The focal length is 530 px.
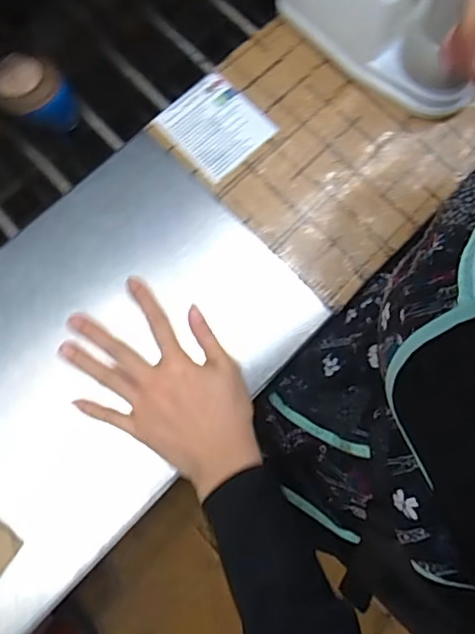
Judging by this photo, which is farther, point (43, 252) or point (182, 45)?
point (182, 45)

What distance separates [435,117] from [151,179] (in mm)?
263

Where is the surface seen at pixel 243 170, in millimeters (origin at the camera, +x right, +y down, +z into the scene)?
(5, -129, 448)

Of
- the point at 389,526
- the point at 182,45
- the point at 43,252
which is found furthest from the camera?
the point at 182,45

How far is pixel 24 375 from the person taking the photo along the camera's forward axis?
0.44 meters

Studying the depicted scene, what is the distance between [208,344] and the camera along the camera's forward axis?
1.363 ft

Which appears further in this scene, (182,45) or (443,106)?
(182,45)

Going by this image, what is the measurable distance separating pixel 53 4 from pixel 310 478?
52.10 inches

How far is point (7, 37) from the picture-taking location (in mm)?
1265

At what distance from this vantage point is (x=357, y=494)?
42.7 cm

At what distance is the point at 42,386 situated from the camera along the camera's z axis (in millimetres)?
444

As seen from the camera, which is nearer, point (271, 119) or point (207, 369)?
point (207, 369)

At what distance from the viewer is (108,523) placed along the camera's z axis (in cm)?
41.8

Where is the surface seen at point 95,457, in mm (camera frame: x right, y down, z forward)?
(-109, 105, 433)

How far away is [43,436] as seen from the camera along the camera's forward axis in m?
0.43

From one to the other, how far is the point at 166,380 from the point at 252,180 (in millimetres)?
182

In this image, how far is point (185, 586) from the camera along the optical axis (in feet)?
4.02

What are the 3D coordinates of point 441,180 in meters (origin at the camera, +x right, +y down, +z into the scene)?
(0.179, -0.120, 0.448)

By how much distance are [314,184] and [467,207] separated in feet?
0.66

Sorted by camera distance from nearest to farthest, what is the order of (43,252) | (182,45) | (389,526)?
(389,526) < (43,252) < (182,45)

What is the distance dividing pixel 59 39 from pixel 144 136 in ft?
3.71

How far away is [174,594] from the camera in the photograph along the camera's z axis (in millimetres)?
1219
